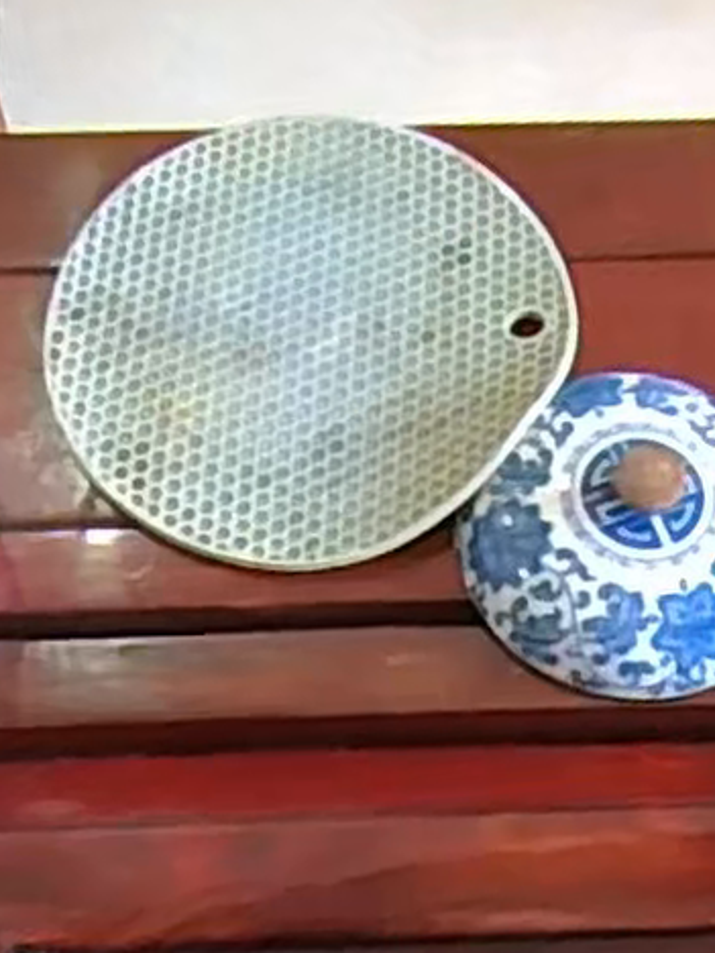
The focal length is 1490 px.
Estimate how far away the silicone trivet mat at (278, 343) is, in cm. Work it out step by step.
Edges: (40, 343), (577, 343)
Real size: about 16.7 cm
Size in pixels = 577 - 40 = 537 px
Depth = focal length * real size / size in pixels = 1490 * 16.7 / 537 = 46.3 cm
